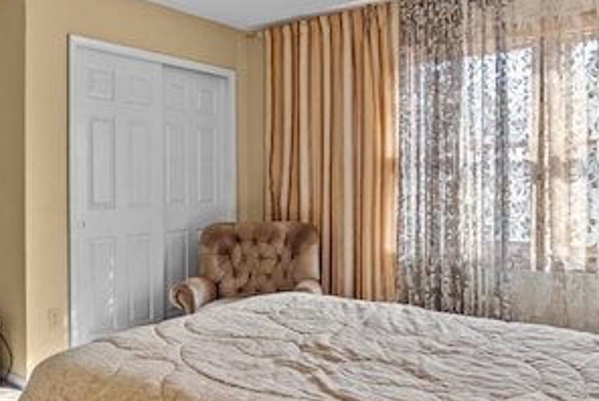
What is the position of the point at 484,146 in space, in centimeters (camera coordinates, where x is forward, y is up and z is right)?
(385, 33, 108)

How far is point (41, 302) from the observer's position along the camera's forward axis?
3364mm

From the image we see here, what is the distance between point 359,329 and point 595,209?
180 cm

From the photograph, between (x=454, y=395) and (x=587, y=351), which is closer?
(x=454, y=395)

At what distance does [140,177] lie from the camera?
4030 mm

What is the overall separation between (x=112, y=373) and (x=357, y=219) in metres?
2.76

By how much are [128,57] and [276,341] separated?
8.19ft

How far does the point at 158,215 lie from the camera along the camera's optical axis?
13.7 feet

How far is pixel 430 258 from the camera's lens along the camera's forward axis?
13.2ft

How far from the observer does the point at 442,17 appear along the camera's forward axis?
398 centimetres

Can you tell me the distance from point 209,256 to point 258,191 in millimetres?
963

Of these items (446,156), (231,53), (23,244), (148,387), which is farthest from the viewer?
(231,53)

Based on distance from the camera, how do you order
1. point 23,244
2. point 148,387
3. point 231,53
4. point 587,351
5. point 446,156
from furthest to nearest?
point 231,53
point 446,156
point 23,244
point 587,351
point 148,387

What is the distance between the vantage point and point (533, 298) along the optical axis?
3.75 metres

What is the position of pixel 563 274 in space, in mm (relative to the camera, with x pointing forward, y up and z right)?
(3656, -408, 1429)

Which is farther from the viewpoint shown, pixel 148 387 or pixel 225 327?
pixel 225 327

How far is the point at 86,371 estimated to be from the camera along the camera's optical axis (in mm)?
1781

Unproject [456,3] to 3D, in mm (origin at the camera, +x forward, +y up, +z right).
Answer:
(3933, 1232, 940)

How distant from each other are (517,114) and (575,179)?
48 centimetres

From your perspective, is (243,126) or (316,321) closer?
(316,321)

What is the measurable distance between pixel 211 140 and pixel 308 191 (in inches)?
34.1

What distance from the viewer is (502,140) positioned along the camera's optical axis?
3.78 meters

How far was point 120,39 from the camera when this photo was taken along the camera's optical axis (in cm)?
384
